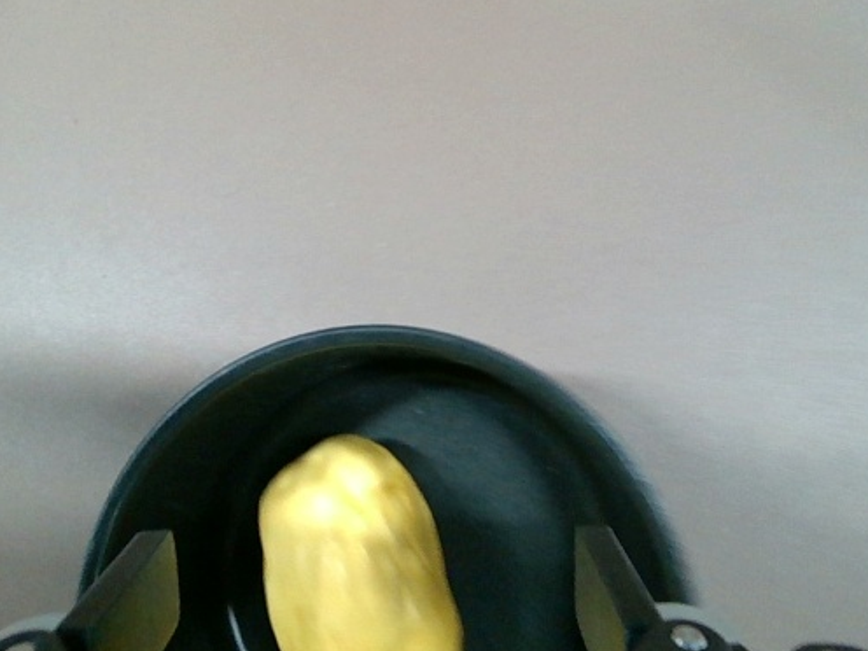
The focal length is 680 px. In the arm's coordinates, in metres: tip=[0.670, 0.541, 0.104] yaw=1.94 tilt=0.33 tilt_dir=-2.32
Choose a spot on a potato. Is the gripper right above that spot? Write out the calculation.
Potato: pixel (359, 576)
Where the gripper would land: (414, 507)
Offset right in the image: about -0.016 m
Offset up in the image: about -0.019 m
Image right, in the arm's axes = (cos(yaw), sin(yaw)) = (cos(1.94), sin(1.94)) = (-0.361, 0.933)
Image up, in the arm's axes = (-sin(yaw), cos(yaw)) = (-0.933, -0.361)
Move = offset right * image right + offset up * image up = -0.016 * (-0.361, 0.933) + (-0.019) * (-0.933, -0.361) = (0.024, -0.008) m
Goal = tip + move = (0.670, 0.541) + (0.024, -0.008) = (0.694, 0.533) m
Length of the move = sqrt(0.024^2 + (-0.008)^2) = 0.025 m
Lined up (within 0.02 m)? 0.025 >= 0.02, so no
